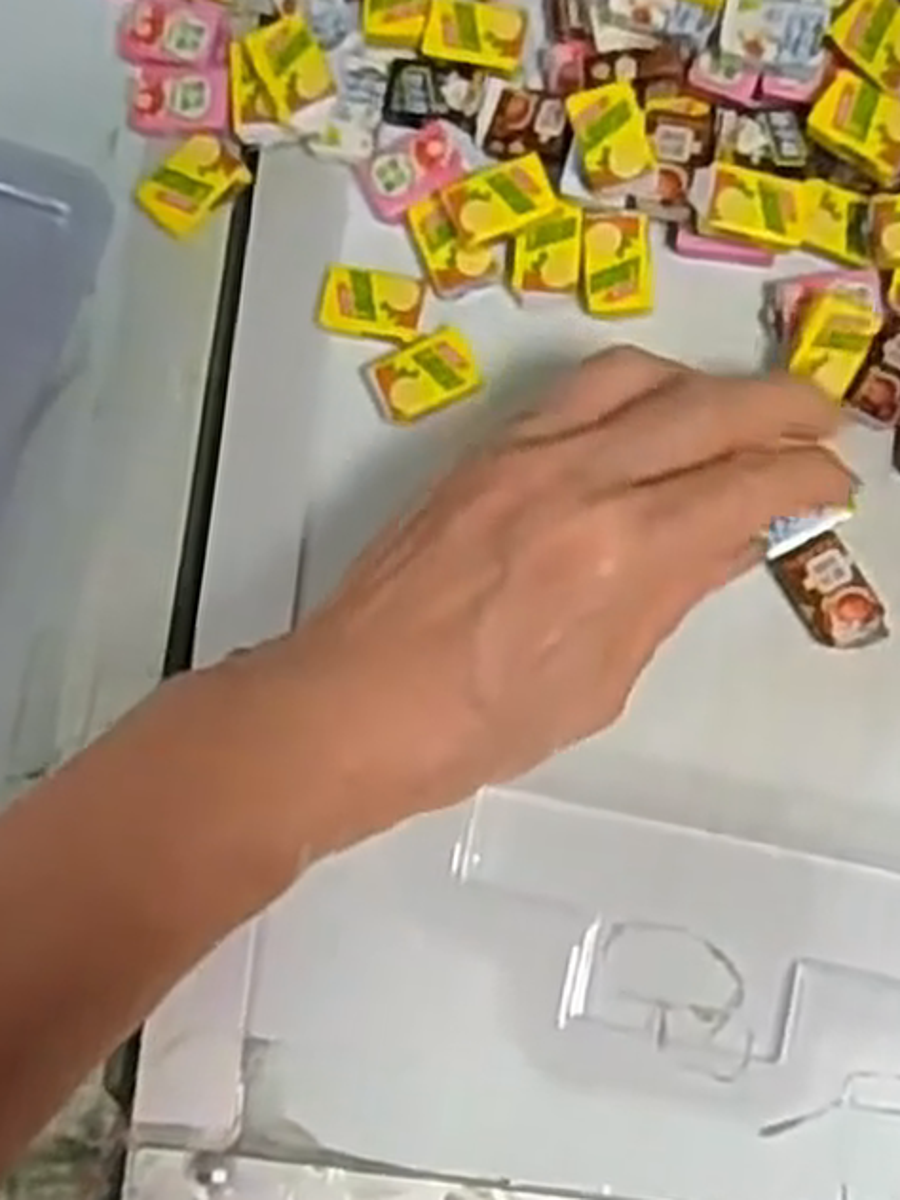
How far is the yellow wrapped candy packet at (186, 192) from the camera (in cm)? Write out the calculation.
Edge pixels: (152, 220), (236, 143)
Real size ≈ 3.0 cm
Size in pixels = √((236 − 152)² + (220 − 143)²) = 114 px
Focal length ≈ 1430 px
Distance = focal length × real size / size in pixels = 1430 × 3.0 / 114 = 37.6 cm
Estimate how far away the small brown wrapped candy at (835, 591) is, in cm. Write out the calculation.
Edge pixels: (800, 547), (867, 646)
Real size ≈ 2.9 cm
Size in pixels = √((867 − 800)² + (646 − 547)²) = 120 px
Distance = focal length × real size / size in pixels = 1430 × 2.9 / 120 = 34.6 cm
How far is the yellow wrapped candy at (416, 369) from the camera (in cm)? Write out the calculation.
Edge pixels: (374, 399), (473, 350)
Real size ≈ 2.8 cm
Size in pixels = √((473 − 374)² + (399 − 350)²) = 110 px
Distance = focal length × real size / size in pixels = 1430 × 2.8 / 110 = 36.4 cm
